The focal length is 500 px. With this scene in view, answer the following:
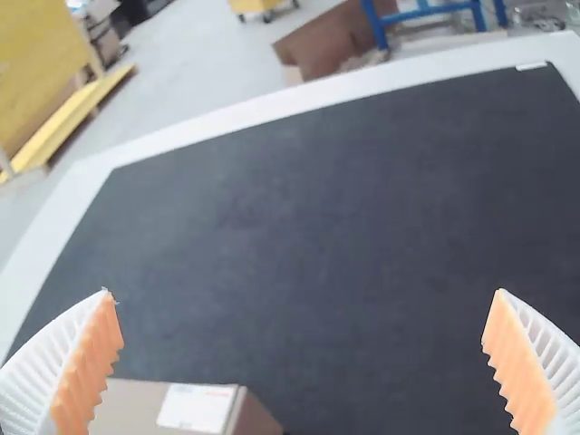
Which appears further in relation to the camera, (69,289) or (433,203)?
(69,289)

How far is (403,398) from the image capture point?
0.433m

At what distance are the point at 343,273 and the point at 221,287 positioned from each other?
0.169 meters

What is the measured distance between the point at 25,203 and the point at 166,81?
186.4 centimetres

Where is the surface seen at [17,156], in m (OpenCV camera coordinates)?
(-2.823, -0.730, 4.250)

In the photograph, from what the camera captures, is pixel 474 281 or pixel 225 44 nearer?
pixel 474 281

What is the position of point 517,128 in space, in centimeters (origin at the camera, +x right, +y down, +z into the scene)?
(33.4, -15.3, 67.9)

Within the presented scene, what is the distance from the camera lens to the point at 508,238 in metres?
0.528

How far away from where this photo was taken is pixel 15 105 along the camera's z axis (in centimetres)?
425.7

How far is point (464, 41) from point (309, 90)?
2.307m

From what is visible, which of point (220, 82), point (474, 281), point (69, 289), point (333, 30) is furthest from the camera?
point (220, 82)

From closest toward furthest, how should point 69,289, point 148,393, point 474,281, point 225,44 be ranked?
1. point 148,393
2. point 474,281
3. point 69,289
4. point 225,44

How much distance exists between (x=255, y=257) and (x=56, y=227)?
62.1 cm

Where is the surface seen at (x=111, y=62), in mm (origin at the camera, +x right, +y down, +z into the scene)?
(-2642, -2368, 6289)

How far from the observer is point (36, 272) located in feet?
2.986

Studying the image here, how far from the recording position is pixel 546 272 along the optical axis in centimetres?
46.9

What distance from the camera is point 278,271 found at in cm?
63.8

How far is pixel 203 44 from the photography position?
5161 millimetres

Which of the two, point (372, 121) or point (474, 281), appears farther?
point (372, 121)

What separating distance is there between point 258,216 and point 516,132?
1.351ft

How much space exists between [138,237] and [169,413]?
0.492 meters

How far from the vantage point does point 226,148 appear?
3.205ft

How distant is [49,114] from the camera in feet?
15.595
